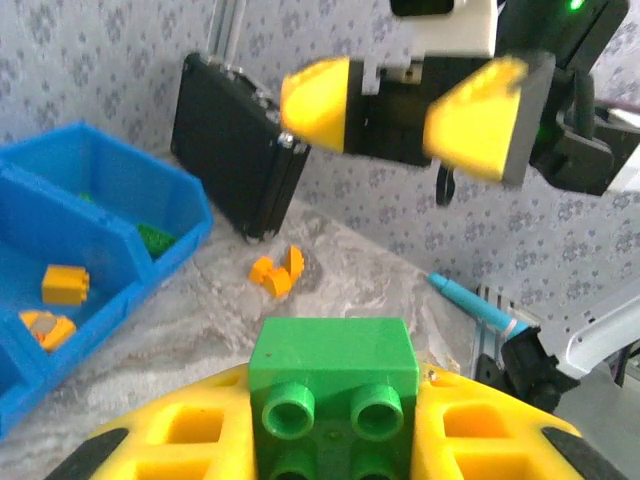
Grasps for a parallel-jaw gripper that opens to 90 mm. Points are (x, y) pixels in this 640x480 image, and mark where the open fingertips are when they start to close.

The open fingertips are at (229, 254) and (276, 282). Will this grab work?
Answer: No

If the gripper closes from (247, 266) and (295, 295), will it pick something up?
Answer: Yes

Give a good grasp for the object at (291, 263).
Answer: [[273, 266], [304, 284]]

